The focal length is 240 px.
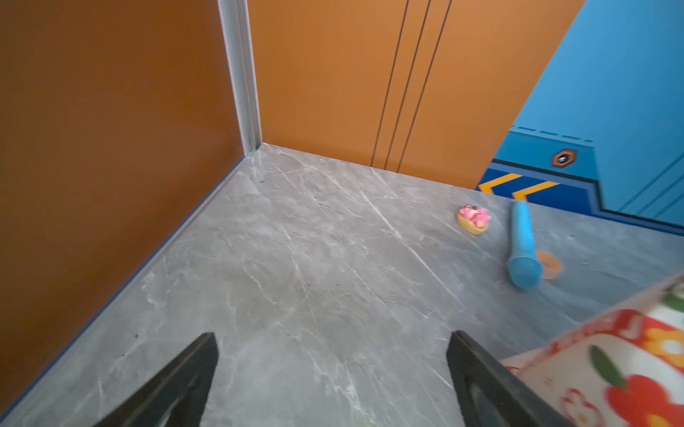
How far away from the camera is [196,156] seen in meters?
0.494

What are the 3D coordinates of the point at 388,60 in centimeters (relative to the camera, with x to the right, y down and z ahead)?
(11.2, -29.0, 50.0)

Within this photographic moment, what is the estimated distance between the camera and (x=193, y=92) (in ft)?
1.499

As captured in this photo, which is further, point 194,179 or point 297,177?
point 297,177

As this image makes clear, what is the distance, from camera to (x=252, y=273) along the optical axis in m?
0.393

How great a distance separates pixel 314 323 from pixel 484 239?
380mm

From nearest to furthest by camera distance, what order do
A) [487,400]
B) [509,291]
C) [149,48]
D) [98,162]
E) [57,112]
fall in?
1. [487,400]
2. [57,112]
3. [98,162]
4. [149,48]
5. [509,291]

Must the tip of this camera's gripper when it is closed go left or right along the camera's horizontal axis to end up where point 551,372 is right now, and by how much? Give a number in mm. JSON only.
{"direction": "right", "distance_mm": 168}

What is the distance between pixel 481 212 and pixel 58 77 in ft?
2.194

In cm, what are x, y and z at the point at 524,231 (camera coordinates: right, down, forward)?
(37.4, 4.2, 47.1)

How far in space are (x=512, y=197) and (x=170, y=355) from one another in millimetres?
768

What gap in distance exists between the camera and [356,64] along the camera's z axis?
1.702ft

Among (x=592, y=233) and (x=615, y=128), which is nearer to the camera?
(x=615, y=128)

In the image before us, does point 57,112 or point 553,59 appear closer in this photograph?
point 57,112

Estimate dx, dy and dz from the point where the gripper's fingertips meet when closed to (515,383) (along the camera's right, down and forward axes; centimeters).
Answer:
(5.1, -0.5, -2.8)

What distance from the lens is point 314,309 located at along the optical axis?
14.20 inches

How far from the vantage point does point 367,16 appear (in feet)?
1.521

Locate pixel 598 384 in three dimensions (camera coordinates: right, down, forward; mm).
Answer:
(172, 107, 157)

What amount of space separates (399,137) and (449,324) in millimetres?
404

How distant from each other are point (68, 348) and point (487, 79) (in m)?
0.781

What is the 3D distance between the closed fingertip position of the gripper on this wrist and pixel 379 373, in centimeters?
26.8

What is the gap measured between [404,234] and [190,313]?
15.05 inches

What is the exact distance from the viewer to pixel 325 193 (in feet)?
1.794

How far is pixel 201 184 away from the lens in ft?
1.726

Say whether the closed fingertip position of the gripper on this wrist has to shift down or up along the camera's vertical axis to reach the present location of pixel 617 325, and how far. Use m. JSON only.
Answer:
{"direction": "down", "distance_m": 0.024}

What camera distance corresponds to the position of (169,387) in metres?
0.069

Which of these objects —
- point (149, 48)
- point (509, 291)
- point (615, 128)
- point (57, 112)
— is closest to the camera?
point (57, 112)
